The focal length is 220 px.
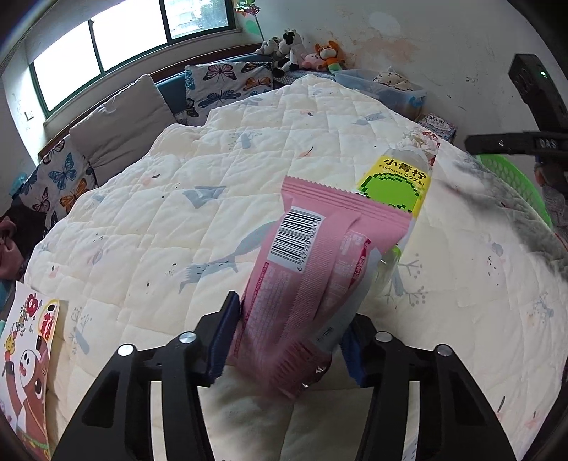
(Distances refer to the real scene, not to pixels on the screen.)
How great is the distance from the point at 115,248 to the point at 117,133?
1.161 meters

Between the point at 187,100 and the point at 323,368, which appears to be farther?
the point at 187,100

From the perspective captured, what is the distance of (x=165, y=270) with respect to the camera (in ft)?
0.558

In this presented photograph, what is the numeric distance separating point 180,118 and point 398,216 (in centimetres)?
142.7

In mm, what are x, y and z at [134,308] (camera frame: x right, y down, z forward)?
(-129, 58, 152)

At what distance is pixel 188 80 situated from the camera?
97.2 cm

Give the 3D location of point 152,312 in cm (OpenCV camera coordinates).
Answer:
(-10.7, 5.8, 14.9)

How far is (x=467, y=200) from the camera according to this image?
0.189 meters

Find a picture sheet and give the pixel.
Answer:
[28, 358]

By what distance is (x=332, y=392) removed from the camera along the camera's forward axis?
0.351 ft

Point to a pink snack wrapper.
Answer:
(312, 270)

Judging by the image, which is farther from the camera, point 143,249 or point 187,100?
point 187,100

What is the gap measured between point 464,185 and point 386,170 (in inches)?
6.48

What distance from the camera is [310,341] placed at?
0.298 ft

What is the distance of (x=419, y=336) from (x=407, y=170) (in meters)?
0.129

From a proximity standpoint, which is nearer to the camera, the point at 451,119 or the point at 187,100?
the point at 451,119

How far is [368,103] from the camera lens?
347 mm

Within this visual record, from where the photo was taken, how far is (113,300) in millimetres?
156

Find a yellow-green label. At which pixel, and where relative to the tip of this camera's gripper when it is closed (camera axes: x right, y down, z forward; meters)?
(398, 184), offset (0.086, -0.077, 0.012)

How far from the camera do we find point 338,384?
4.31 inches
